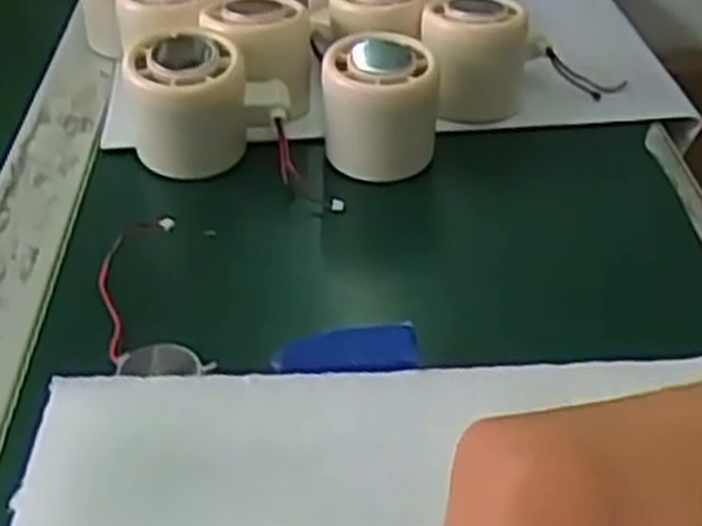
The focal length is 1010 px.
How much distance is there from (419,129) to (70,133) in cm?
19.1

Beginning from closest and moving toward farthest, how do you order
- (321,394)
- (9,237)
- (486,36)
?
(321,394)
(9,237)
(486,36)

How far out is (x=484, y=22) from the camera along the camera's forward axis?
20.44 inches

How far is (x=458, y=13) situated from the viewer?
0.52 meters

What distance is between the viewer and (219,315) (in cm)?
45.8

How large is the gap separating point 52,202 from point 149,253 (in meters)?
0.07

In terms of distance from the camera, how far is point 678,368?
0.34 meters

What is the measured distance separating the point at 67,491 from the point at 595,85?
0.38 m

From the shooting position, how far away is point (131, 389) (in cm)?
33.8

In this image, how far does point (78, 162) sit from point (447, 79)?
0.19m

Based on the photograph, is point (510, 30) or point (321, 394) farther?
point (510, 30)

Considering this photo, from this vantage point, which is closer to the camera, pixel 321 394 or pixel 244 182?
pixel 321 394

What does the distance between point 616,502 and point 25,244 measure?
0.34 meters

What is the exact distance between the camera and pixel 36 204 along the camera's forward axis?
0.49 m

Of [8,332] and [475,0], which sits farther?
[475,0]

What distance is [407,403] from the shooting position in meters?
0.33

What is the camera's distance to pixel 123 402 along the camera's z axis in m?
0.33

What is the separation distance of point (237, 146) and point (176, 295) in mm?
95

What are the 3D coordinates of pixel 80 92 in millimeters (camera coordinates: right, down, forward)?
(-150, -95, 574)

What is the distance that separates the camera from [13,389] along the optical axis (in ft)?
1.25

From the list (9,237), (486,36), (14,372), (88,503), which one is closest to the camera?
(88,503)

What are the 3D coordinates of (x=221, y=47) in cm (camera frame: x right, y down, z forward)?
(-6.2, -10.4, 49.4)

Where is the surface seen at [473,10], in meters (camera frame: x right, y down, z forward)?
(0.064, -0.132, 0.527)
